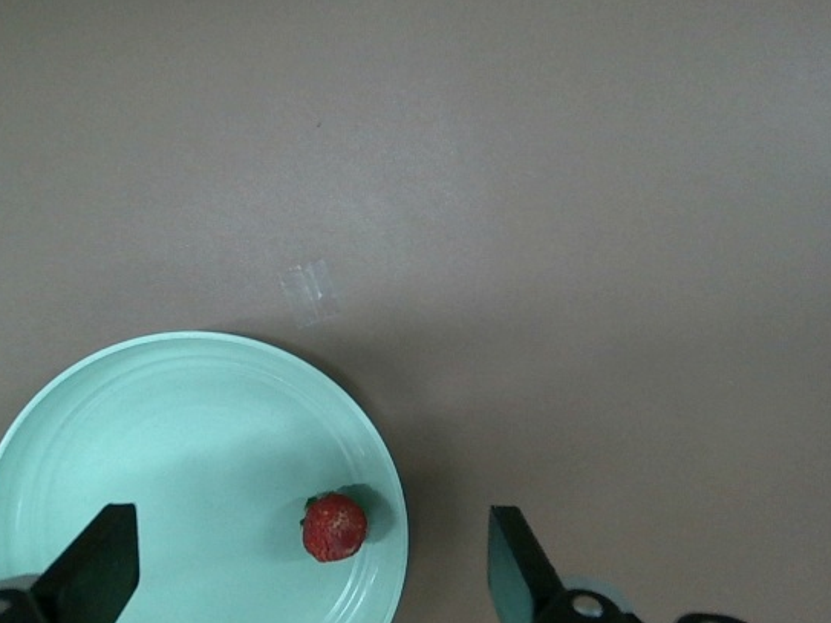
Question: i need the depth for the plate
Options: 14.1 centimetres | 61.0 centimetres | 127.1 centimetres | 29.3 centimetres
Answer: 29.3 centimetres

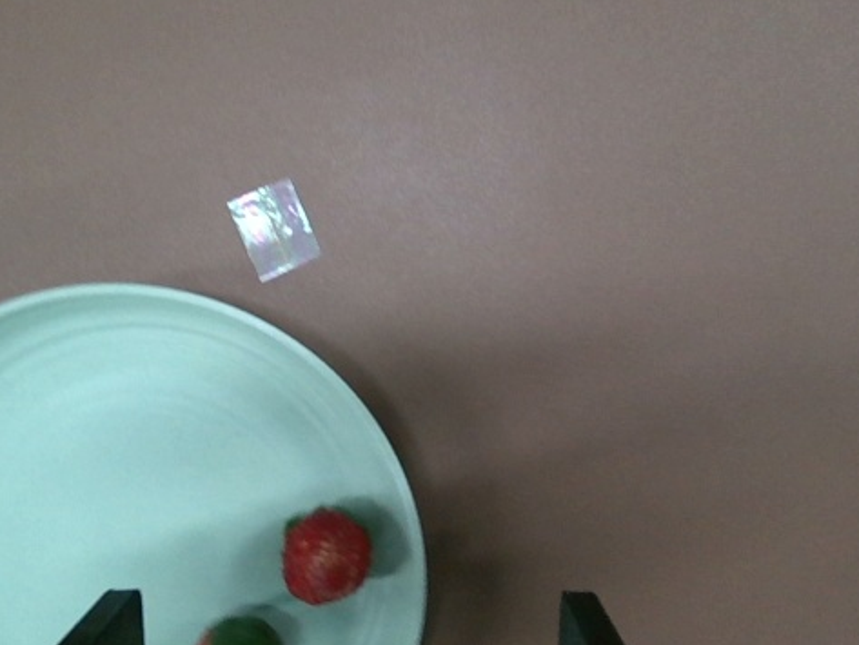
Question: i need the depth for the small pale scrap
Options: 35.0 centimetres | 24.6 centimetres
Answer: 24.6 centimetres

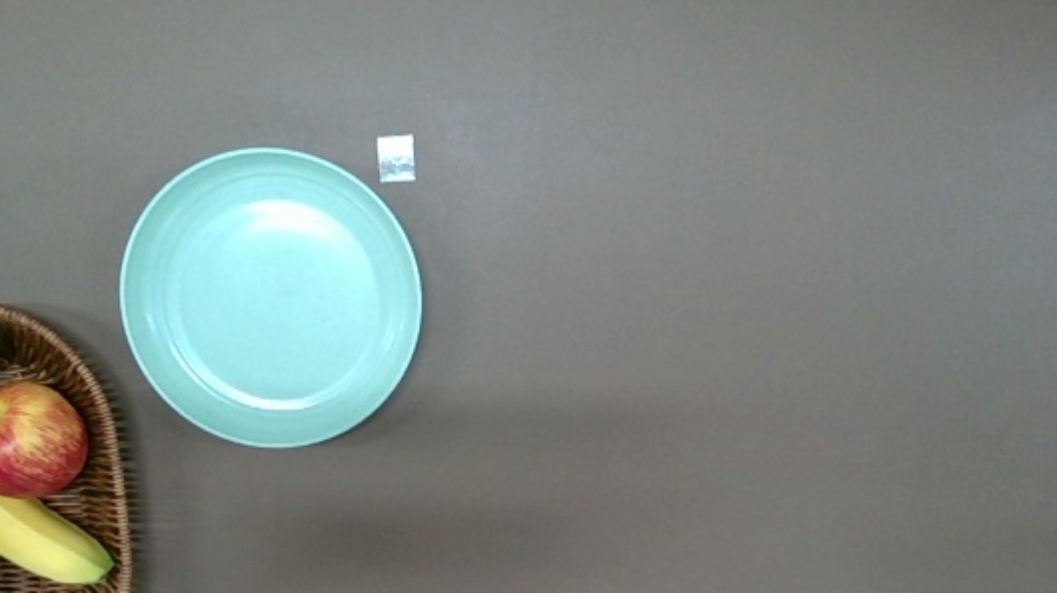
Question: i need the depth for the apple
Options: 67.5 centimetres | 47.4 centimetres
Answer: 47.4 centimetres

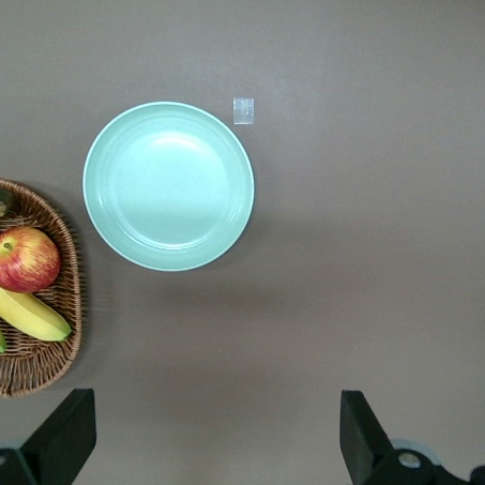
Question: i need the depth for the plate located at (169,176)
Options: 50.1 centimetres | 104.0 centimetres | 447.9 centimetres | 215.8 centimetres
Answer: 50.1 centimetres

